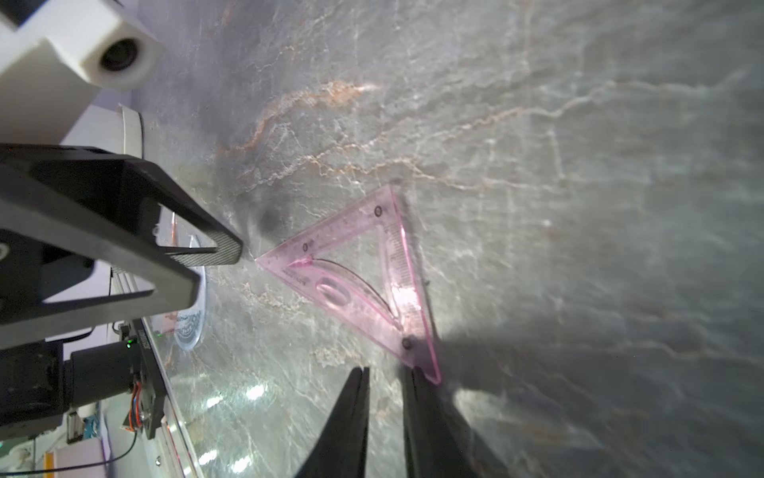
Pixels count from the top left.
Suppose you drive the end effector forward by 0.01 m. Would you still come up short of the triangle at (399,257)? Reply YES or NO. YES
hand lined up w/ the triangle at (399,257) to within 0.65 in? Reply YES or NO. NO
